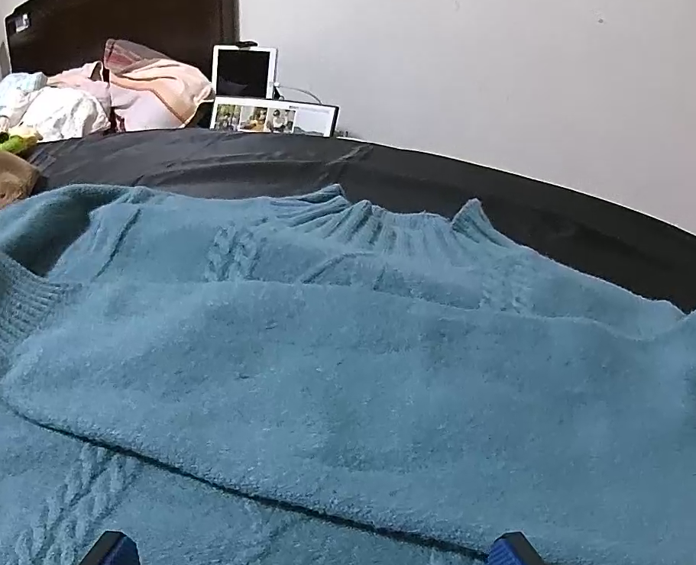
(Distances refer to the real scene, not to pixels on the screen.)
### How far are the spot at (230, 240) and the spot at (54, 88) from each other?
Roughly 66.0 in.

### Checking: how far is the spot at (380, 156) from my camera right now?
That's 17.7 in.

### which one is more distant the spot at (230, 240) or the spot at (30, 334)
The spot at (230, 240), by depth.

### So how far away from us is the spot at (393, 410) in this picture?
Depth: 6.7 in.

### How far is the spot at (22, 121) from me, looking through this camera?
I'd estimate 48.5 in.

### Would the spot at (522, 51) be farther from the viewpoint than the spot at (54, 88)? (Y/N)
N

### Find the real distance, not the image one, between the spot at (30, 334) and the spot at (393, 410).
About 6.9 in apart.

